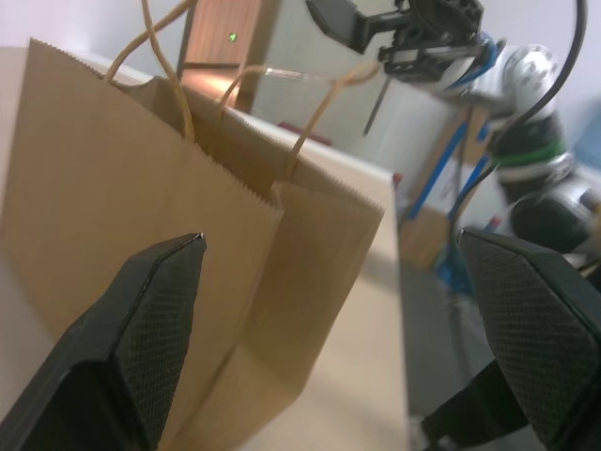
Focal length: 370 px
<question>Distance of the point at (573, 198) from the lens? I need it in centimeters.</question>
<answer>32.7 centimeters, roughly.</answer>
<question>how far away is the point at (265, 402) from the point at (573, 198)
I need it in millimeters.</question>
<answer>I'd say 314 millimeters.</answer>
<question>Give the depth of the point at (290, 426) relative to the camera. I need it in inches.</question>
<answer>8.5 inches or so.</answer>
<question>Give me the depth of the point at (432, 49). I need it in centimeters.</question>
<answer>Estimated at 26.3 centimeters.</answer>
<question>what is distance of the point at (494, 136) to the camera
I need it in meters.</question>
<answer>The camera is 0.356 meters from the point at (494, 136).</answer>
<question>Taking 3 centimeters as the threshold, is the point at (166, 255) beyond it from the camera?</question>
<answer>yes</answer>
